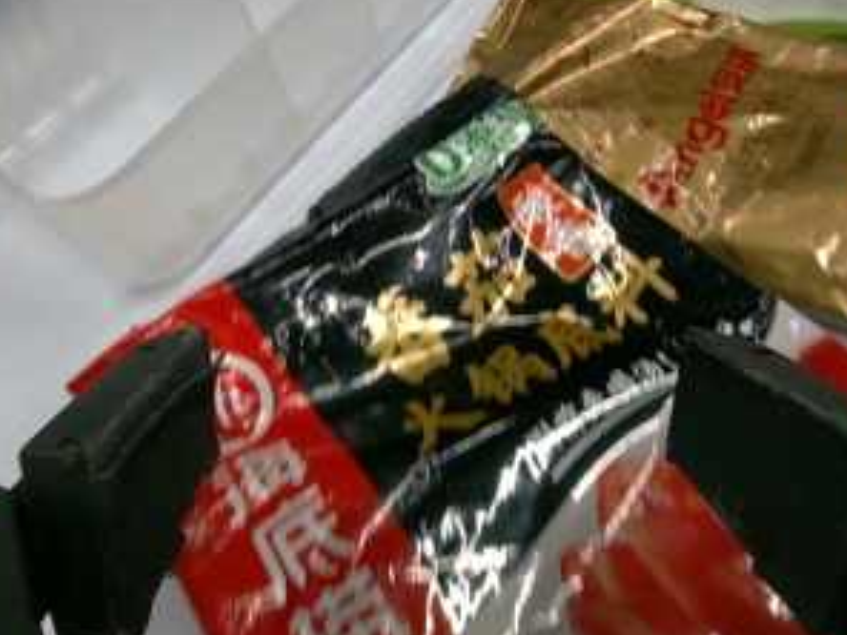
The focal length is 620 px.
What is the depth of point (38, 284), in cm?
22.6
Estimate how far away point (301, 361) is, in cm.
15.6
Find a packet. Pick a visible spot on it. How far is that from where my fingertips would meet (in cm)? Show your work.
Where the fingertips would meet: pixel (442, 364), depth ≈ 11.4 cm
Packet: pixel (444, 333), depth ≈ 15.7 cm
Ahead = object depth - fingertip depth = 15.7 - 11.4 = 4.3 cm
Right of the fingertips ≈ 0.4 cm
Down from the fingertips ≈ -0.5 cm
Straight-line distance = √(ahead² + right² + down²) = √(4.3² + 0.4² + (-0.5)²) = 4.3 cm
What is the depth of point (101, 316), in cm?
21.1
